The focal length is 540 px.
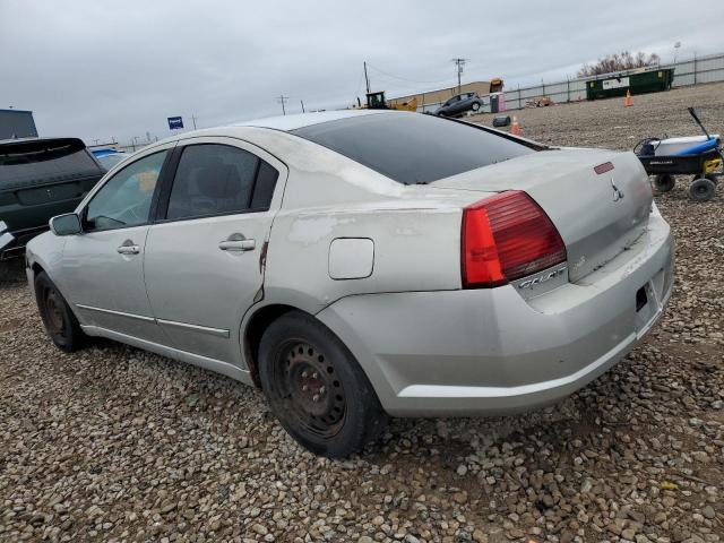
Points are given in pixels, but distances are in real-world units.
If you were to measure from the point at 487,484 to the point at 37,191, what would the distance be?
253 inches

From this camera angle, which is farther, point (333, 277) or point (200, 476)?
point (200, 476)

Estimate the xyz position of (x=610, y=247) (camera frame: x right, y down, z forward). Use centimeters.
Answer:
(102, -10, 222)

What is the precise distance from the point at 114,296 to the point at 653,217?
10.1 ft

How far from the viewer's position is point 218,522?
225 cm

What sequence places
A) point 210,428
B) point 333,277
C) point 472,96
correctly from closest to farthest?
point 333,277
point 210,428
point 472,96

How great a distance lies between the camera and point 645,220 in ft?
8.32

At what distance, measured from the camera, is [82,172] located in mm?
6941

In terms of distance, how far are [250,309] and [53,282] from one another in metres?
2.38

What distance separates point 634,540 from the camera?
1.86 metres

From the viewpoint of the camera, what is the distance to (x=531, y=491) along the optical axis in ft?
7.06

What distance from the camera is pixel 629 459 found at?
2.23 m

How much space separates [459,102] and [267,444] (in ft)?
111

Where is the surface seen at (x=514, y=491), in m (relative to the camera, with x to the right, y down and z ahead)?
(0.61, 0.88, 2.17)

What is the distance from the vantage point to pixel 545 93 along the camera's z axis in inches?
1825

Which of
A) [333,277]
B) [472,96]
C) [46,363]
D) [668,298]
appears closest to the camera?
[333,277]

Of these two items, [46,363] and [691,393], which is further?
[46,363]

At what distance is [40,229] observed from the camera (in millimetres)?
6535

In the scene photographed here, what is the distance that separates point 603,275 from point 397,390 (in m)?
0.91

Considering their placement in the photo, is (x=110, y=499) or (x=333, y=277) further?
(x=110, y=499)

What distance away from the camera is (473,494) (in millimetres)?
2184

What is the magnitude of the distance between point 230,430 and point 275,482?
572 millimetres

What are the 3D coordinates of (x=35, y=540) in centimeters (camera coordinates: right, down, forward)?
(-139, 115, 232)
